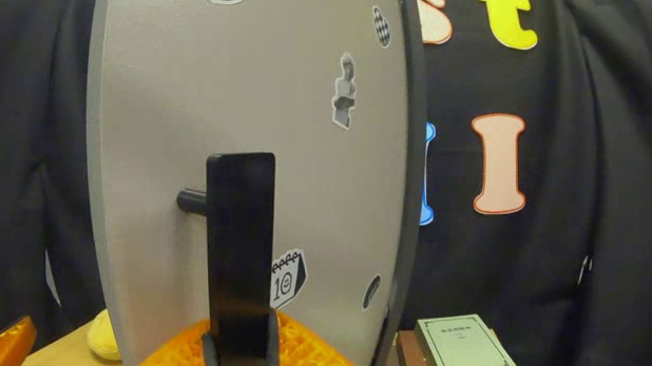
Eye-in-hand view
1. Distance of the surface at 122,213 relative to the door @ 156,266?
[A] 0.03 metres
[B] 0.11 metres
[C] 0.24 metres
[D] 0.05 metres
[A] 0.03 metres
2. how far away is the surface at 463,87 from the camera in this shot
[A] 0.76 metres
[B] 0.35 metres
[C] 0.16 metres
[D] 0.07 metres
[A] 0.76 metres
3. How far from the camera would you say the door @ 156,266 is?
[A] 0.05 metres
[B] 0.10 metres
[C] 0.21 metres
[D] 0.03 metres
[B] 0.10 metres
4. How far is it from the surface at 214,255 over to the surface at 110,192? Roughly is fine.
0.04 metres
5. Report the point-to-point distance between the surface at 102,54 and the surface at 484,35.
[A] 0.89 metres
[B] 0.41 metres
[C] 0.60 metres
[A] 0.89 metres
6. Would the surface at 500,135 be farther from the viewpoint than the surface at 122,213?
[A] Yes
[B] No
[A] Yes
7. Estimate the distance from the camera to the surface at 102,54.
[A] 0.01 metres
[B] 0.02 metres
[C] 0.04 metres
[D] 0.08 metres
[D] 0.08 metres
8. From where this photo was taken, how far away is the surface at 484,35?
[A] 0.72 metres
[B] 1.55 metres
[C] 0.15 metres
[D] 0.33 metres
[A] 0.72 metres
